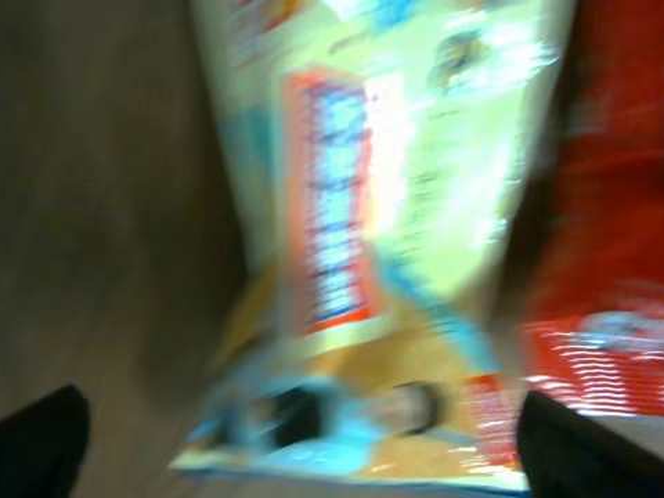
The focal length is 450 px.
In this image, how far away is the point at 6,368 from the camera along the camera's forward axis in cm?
21.9

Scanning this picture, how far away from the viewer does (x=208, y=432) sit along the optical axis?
0.521ft

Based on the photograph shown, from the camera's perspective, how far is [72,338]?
21.3 cm

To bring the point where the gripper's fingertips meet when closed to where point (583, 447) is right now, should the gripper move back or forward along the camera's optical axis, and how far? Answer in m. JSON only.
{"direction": "back", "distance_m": 0.019}

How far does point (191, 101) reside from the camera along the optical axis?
18.8 cm

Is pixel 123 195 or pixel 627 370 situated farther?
pixel 123 195

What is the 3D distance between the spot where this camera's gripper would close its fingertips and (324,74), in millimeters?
111

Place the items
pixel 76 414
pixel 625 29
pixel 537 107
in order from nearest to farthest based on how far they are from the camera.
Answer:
1. pixel 76 414
2. pixel 625 29
3. pixel 537 107

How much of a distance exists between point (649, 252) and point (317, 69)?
0.128 metres

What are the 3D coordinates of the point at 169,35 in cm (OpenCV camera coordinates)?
(-6.8, -9.0, 18.3)

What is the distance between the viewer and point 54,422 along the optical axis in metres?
0.079

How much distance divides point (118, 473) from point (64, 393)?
0.182 m

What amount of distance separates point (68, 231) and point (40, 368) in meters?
0.075

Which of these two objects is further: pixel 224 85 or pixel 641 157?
pixel 224 85

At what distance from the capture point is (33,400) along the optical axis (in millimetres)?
222

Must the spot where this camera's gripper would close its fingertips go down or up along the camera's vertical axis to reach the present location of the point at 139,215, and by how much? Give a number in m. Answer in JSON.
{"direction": "up", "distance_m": 0.050}

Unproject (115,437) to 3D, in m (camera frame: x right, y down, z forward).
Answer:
(-0.112, 0.098, 0.224)

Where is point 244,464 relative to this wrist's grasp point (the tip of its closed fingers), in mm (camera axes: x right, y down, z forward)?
(-25, 43, 65)

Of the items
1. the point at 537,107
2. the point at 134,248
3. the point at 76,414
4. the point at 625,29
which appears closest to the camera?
the point at 76,414

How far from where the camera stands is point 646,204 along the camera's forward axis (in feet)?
0.525

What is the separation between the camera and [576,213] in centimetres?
17.7

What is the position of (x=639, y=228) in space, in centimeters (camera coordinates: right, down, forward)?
(10.5, -0.7, 16.0)

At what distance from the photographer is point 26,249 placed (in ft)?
0.673

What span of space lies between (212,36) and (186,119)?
0.117 ft

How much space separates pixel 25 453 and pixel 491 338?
177 mm

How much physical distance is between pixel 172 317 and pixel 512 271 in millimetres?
154

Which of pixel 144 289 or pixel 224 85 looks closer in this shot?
pixel 224 85
